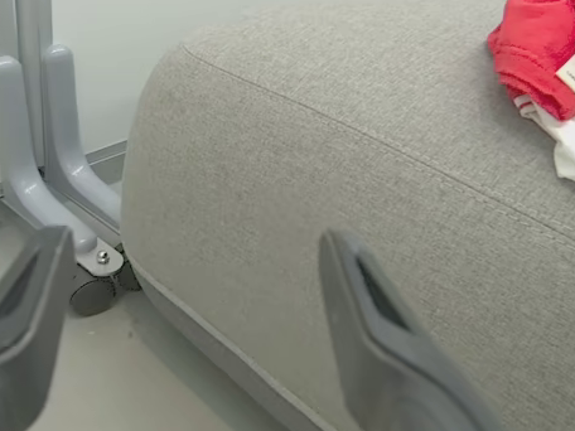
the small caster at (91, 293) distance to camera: 66cm
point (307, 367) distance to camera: 47cm
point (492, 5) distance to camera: 57cm
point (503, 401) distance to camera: 37cm
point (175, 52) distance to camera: 52cm
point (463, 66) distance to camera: 46cm
